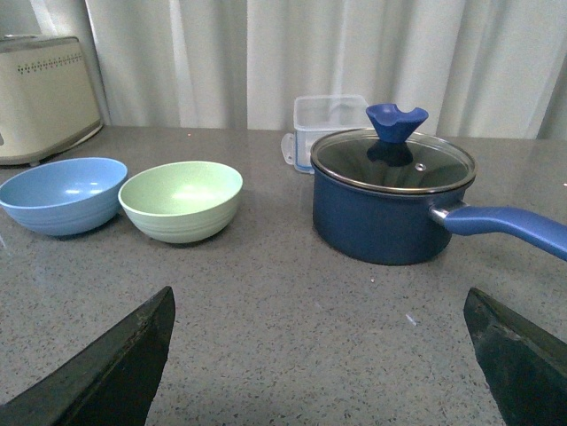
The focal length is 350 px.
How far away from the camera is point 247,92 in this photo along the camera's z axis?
73.0cm

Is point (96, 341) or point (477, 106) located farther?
point (477, 106)

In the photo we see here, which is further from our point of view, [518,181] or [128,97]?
[128,97]

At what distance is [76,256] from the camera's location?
37.6cm

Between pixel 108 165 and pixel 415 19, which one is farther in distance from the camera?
pixel 415 19

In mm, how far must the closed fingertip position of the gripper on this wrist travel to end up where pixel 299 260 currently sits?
270

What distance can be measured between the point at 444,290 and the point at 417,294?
0.089 ft

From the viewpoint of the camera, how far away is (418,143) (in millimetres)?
403

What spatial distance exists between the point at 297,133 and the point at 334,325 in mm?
331

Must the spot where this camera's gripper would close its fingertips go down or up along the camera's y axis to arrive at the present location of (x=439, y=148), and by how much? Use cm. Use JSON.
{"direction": "up", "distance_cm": 9.9}

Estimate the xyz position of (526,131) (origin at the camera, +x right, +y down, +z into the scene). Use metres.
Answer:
(0.500, -0.176, 0.719)

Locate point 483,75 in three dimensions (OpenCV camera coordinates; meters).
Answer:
(0.390, -0.276, 0.683)

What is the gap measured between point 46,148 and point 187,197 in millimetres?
326

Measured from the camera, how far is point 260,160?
0.614 meters

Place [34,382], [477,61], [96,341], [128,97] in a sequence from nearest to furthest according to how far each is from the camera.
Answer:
[96,341], [34,382], [477,61], [128,97]

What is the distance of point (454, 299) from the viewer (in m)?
0.322

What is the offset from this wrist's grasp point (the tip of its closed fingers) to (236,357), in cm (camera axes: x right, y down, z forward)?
(-4.4, 8.4, 16.6)

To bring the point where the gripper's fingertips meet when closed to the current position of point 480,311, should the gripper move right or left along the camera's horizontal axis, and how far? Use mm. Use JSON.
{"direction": "right", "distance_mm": 44}

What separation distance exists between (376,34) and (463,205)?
451 millimetres

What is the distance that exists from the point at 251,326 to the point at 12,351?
0.185 m

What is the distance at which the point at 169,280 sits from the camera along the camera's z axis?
1.125 ft

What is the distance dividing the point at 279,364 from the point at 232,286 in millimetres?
97

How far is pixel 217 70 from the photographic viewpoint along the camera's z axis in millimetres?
712

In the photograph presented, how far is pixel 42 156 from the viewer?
0.591 m

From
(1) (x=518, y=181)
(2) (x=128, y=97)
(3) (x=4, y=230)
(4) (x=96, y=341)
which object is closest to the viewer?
(4) (x=96, y=341)

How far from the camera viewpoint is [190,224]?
0.353 m

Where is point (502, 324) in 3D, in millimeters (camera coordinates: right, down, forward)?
(52, 26, 84)
